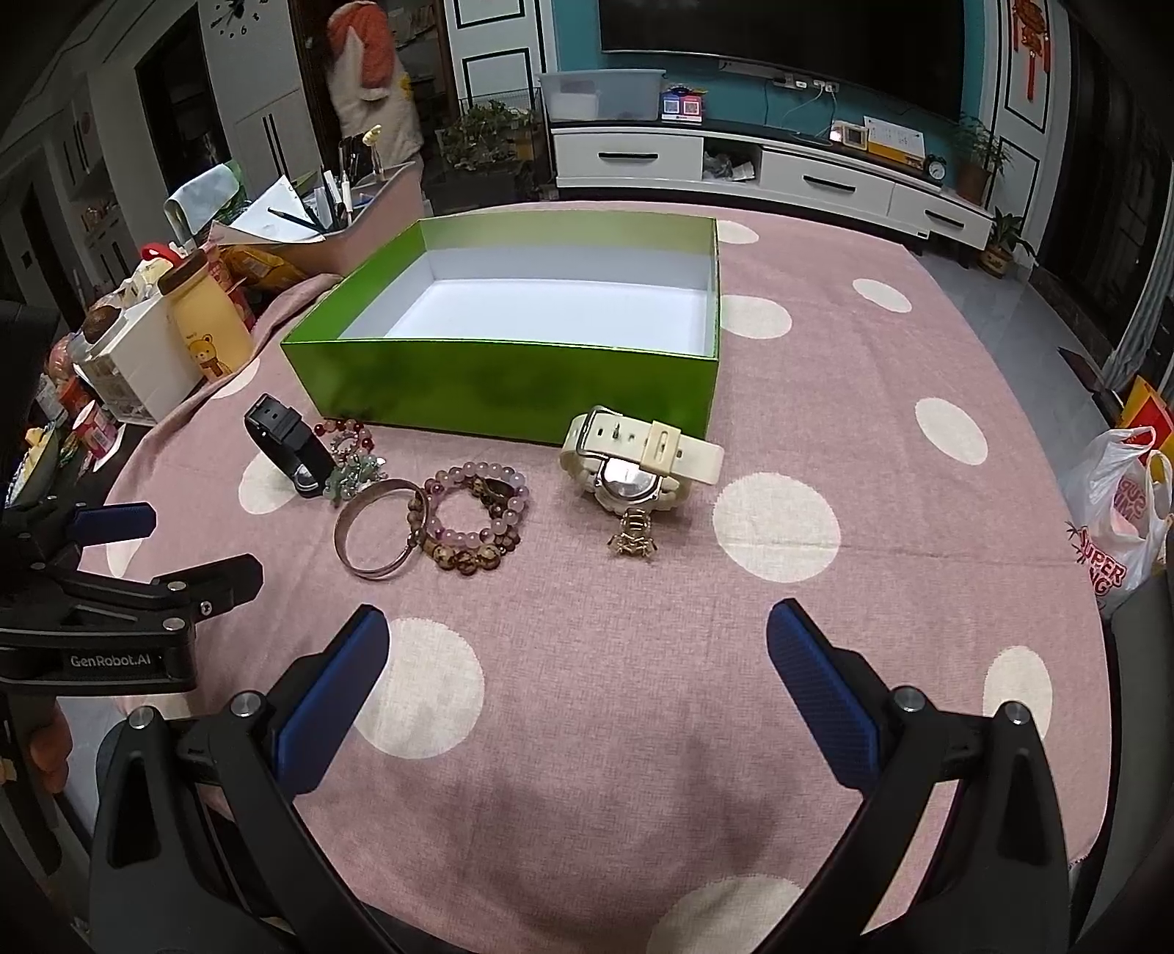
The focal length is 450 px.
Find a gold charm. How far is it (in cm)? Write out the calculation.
Pixel: (634, 540)
Endpoints: (627, 556), (649, 514)
Size in pixels = √((649 - 627)² + (556 - 514)²) = 47 px
Physical size ≈ 2.3 cm
Depth = focal length × physical size / size in pixels = 450 × 2.3 / 47 = 22.0 cm
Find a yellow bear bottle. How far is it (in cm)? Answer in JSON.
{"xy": [209, 323], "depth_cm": 32.2}
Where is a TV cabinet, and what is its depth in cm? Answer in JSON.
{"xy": [769, 175], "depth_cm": 140.3}
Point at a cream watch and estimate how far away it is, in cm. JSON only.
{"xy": [637, 458], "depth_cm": 18.9}
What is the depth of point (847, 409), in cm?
27.1
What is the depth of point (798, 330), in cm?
32.9
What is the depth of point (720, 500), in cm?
23.5
